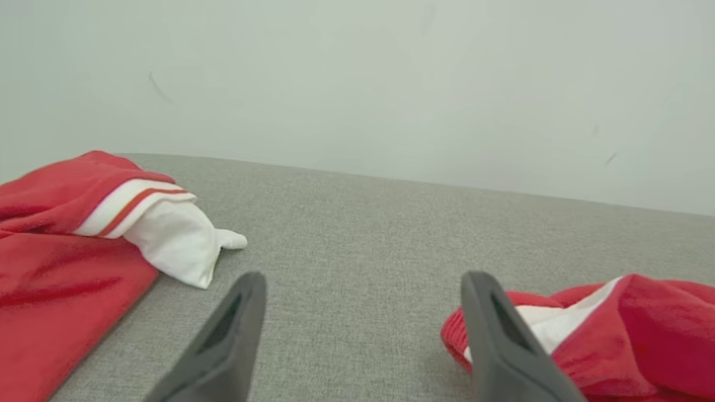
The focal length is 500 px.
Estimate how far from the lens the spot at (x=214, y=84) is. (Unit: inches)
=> 22.8
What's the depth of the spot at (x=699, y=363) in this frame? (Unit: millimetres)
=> 188
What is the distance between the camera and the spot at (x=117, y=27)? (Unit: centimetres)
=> 55.6
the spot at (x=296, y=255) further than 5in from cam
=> yes
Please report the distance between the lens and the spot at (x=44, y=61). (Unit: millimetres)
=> 570
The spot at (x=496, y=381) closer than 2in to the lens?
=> no
